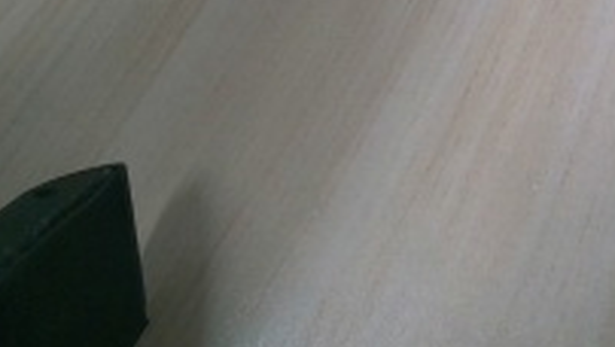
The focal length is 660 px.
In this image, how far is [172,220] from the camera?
0.11 m

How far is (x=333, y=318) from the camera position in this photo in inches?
3.87

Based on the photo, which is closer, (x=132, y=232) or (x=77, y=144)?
(x=132, y=232)

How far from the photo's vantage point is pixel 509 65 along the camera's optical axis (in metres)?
0.11

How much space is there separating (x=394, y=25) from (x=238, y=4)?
0.03 metres

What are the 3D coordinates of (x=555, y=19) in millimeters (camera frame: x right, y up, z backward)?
(46, 28, -116)

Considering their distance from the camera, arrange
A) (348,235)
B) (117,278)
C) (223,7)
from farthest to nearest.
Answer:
(223,7) → (348,235) → (117,278)

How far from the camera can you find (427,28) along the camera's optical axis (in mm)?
118

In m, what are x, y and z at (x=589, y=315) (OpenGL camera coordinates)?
(0.042, -0.021, -0.094)

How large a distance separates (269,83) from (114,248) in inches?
1.76

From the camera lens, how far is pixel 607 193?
0.10 meters

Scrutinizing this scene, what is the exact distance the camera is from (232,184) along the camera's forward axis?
0.357 feet

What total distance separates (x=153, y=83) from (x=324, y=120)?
3.1 cm

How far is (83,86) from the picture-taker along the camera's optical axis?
0.12 meters

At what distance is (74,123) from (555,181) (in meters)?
0.08

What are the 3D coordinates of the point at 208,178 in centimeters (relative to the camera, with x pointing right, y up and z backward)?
(-1.6, -0.1, -11.0)

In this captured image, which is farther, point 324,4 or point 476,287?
point 324,4

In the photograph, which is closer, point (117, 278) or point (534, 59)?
point (117, 278)

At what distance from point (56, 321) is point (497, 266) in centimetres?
6.0

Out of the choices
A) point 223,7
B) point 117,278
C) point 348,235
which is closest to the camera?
point 117,278

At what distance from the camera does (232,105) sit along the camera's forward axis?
11.5 cm

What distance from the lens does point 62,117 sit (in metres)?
0.12
